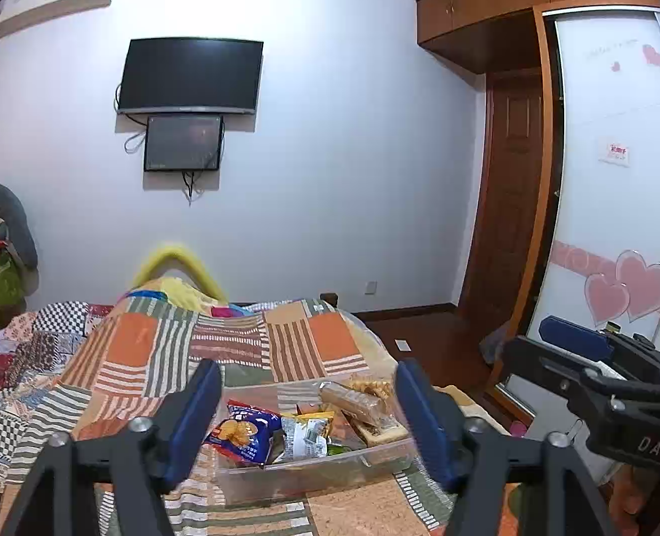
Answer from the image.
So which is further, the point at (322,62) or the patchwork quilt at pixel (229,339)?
the point at (322,62)
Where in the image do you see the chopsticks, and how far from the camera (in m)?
This photo doesn't show any chopsticks.
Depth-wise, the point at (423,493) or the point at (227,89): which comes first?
the point at (423,493)
